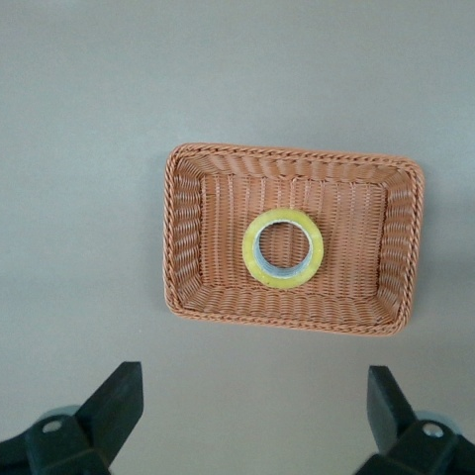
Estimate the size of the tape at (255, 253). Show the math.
Real span ~ 11.2 cm
Edges: (242, 248), (323, 248)
Apparent span = 323 - 242 = 81 px
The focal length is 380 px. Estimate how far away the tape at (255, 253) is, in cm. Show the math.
Depth = focal length * real span / apparent span = 380 * 11.2 / 81 = 52.5 cm
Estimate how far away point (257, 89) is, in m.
0.554
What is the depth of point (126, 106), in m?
0.568
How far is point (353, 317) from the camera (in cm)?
55.4
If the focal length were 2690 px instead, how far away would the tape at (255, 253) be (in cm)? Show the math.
Depth = focal length * real span / apparent span = 2690 * 11.2 / 81 = 372.0 cm
